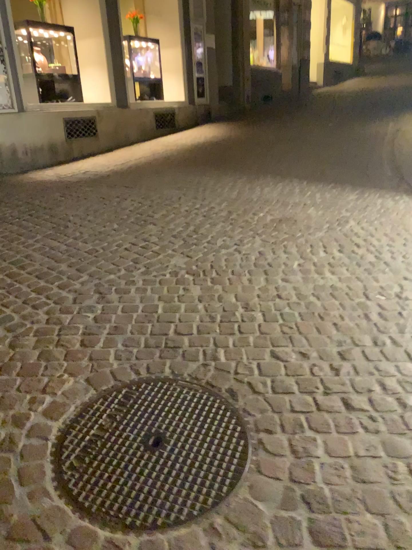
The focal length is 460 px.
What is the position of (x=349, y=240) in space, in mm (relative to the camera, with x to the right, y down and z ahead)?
(1072, -210, 3385)

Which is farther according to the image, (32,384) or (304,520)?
(32,384)

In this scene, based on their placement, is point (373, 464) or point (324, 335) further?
point (324, 335)

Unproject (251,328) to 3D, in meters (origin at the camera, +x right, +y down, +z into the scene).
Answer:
(0.23, 0.30, 2.31)

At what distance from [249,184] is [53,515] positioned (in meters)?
3.87

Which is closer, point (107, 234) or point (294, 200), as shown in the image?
point (107, 234)

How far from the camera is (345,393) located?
1.89 m

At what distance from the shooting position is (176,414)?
5.88 ft

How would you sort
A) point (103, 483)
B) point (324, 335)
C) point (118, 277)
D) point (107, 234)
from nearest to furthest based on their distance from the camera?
1. point (103, 483)
2. point (324, 335)
3. point (118, 277)
4. point (107, 234)

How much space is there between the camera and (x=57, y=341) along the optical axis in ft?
7.15

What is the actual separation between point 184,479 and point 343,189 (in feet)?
12.4

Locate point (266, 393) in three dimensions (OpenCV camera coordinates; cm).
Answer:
(25, 51, 189)

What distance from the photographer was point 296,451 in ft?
5.28

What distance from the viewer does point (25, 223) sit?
3.78 meters

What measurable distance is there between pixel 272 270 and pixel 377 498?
5.34ft

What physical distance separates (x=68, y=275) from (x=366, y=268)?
6.21ft

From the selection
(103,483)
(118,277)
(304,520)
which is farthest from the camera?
(118,277)

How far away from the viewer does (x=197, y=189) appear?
15.2 feet

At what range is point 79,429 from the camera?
170cm

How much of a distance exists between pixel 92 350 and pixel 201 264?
3.51 ft

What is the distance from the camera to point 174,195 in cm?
442

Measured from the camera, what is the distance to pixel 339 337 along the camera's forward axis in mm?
2240

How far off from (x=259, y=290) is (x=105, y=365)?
3.39 ft
